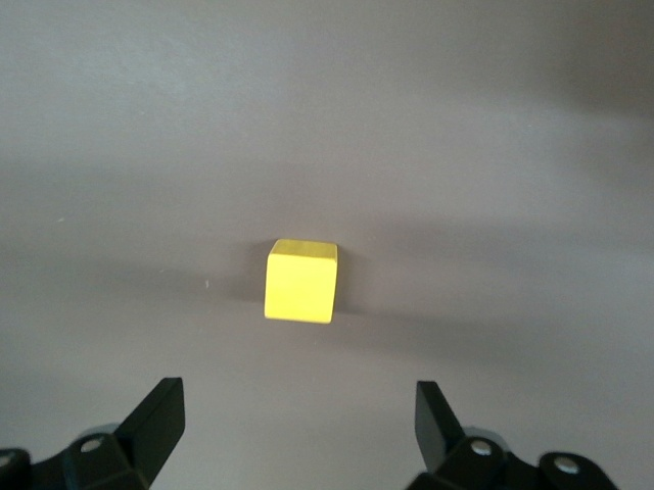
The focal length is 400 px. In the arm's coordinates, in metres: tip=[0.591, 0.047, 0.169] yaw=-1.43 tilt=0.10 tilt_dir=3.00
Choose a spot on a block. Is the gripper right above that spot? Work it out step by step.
Block: at (299, 280)
Spot straight below the gripper: (317, 292)
Error right in the image ≈ -0.012 m
Error up in the image ≈ 0.009 m
Image right, in the arm's axes = (cos(yaw), sin(yaw)) = (cos(-1.43), sin(-1.43)) = (0.140, -0.990)
Image up, in the arm's axes = (-sin(yaw), cos(yaw)) = (0.990, 0.140)
Move = error right × image right + error up × image up = -0.012 × (0.140, -0.990) + 0.009 × (0.990, 0.140) = (0.007, 0.013) m
Goal = tip + move = (0.591, 0.047) + (0.007, 0.013) = (0.598, 0.060) m
Distance to move = √(0.007² + 0.013²) = 0.015 m
Lined up (within 0.02 m)? 0.015 < 0.02, so yes
